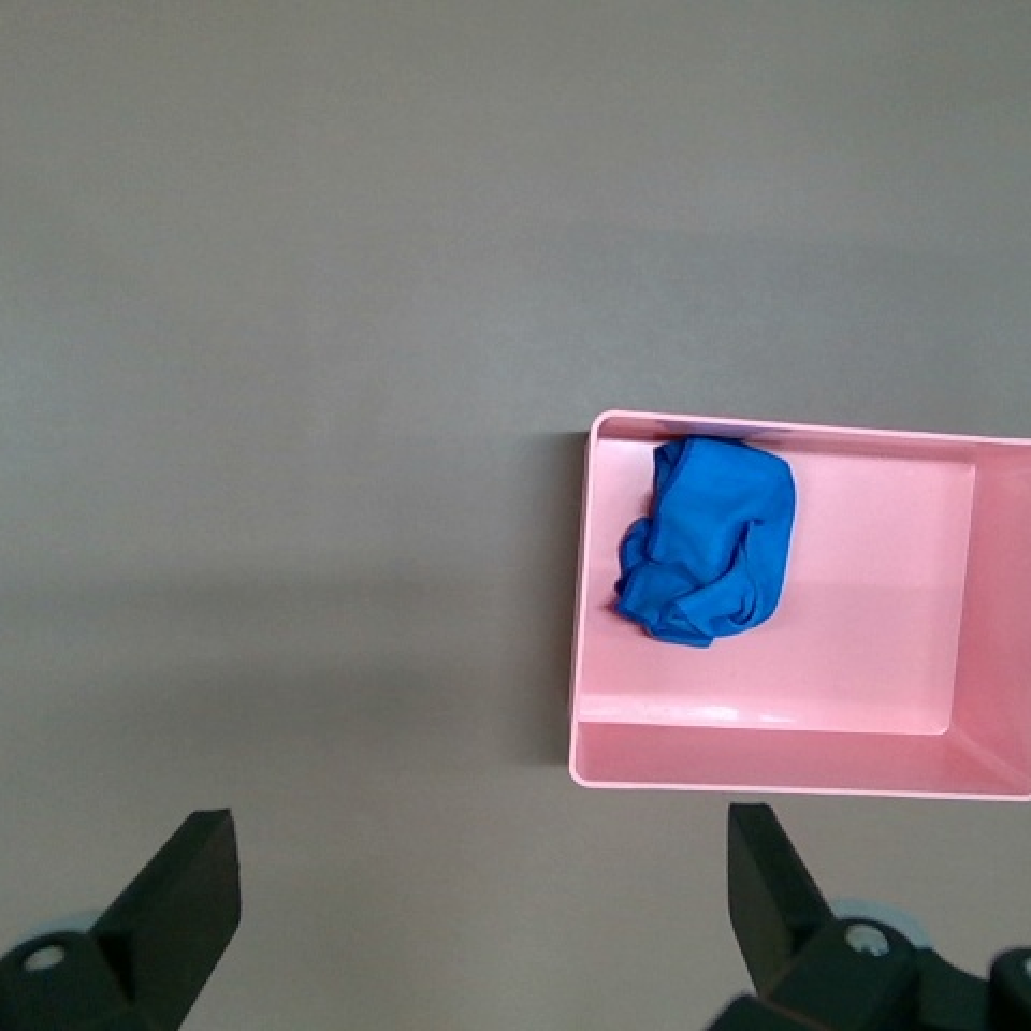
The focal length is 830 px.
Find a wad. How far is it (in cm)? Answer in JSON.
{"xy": [709, 538], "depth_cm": 58.4}
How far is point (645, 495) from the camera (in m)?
0.625
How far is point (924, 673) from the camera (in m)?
0.649
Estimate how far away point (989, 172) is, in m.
0.616
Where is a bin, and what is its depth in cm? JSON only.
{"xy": [1017, 626], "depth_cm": 58.7}
